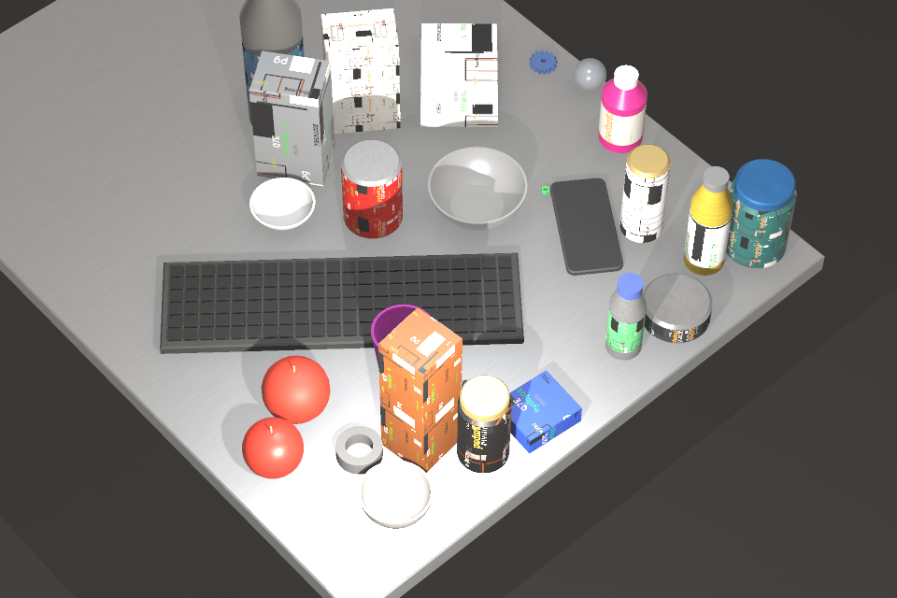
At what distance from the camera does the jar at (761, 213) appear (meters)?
2.78 meters

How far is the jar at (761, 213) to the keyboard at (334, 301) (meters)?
0.52 meters

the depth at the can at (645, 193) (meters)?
2.81 meters

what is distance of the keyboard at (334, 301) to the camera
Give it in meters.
2.81 meters

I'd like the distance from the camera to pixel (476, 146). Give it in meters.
2.98 meters

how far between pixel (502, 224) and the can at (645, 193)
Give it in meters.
0.20 meters

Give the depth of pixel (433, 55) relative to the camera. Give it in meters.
3.04 meters

